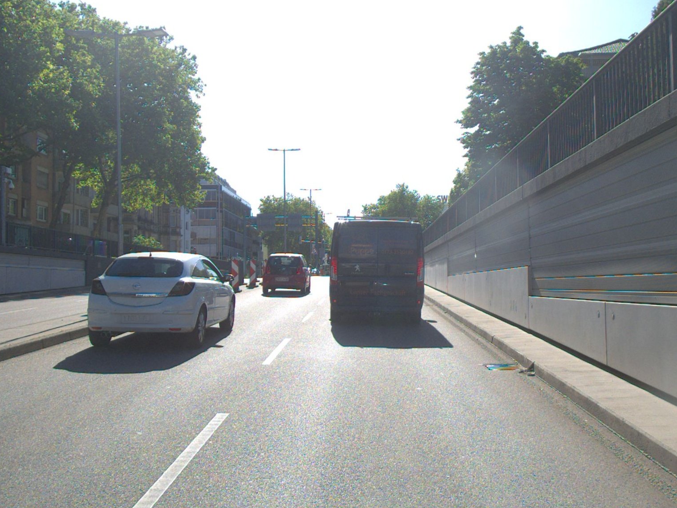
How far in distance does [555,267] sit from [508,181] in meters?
4.82

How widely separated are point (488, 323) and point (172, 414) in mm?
8672

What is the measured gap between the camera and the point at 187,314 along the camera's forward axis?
10.5 meters

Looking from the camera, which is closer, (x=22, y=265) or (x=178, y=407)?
(x=178, y=407)

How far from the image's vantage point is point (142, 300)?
33.7 ft

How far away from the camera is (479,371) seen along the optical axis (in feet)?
30.0

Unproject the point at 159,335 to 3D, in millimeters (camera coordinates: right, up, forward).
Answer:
(-2507, -1095, 10262)

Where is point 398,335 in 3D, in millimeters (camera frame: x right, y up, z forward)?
(1115, -1439, 13375)

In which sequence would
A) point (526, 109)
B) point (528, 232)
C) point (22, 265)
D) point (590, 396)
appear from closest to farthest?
1. point (590, 396)
2. point (528, 232)
3. point (22, 265)
4. point (526, 109)

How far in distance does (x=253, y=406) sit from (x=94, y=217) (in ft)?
232

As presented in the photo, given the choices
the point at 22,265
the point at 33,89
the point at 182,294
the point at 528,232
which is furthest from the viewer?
the point at 33,89

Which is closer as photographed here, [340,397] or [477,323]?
[340,397]

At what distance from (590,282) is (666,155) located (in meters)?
2.68

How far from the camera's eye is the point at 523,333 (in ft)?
39.6

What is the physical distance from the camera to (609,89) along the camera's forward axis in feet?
29.3

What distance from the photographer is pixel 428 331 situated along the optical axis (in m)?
14.1

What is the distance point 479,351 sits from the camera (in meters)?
11.3

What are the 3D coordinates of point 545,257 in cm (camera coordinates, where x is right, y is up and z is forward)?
(335, -6, 1143)

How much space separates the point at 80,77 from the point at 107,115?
24.0 ft

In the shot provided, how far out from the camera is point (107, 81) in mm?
47916

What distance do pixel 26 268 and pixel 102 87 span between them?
1520 centimetres

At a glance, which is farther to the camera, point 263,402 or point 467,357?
point 467,357

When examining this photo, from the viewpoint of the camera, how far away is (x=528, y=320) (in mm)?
12528
